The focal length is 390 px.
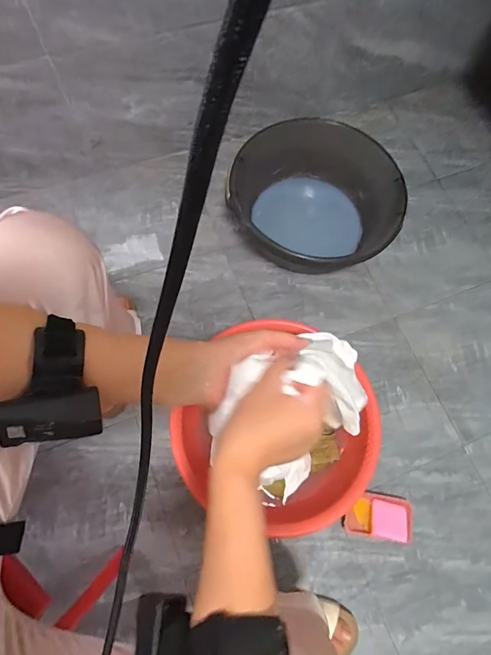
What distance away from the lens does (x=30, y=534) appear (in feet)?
2.463

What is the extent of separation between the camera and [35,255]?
34.5cm

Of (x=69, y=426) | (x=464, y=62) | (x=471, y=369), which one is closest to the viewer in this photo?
(x=69, y=426)

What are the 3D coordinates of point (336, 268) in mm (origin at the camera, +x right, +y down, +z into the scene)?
(226, -148, 966)

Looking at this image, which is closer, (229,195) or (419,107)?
(229,195)

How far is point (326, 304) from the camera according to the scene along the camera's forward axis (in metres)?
0.935

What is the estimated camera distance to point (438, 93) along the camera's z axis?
4.190 feet

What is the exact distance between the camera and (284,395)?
1.093 ft

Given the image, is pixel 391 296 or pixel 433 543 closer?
pixel 433 543

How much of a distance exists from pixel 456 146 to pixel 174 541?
130.4 centimetres

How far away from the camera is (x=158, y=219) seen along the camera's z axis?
996 millimetres

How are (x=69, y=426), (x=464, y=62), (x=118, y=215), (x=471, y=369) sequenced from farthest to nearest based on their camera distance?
(x=464, y=62) > (x=118, y=215) > (x=471, y=369) > (x=69, y=426)

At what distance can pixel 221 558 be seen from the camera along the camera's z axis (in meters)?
0.282

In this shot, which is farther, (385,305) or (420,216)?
(420,216)

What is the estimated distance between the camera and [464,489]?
80.5cm

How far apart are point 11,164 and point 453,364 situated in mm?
1196

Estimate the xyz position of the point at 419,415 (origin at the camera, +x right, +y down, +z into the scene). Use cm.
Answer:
(38.0, 19.2, 84.9)

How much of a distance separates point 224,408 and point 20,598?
0.376 m

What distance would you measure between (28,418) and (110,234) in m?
0.822

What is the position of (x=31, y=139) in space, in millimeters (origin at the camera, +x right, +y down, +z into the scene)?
(-533, -469, 970)

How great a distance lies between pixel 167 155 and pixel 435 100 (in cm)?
88.8

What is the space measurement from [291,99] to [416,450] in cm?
102.2

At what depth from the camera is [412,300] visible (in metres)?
0.958
